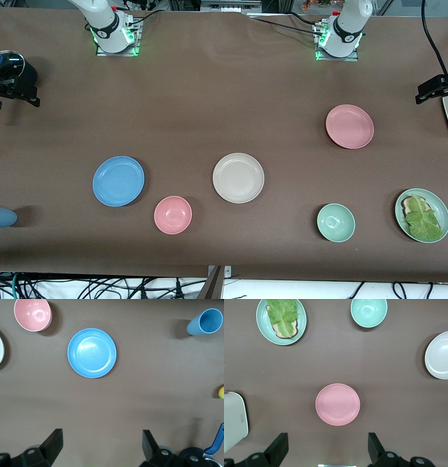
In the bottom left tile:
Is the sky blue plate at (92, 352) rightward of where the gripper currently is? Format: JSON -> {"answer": false}
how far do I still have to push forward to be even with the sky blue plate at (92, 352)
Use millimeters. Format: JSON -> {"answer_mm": 420}
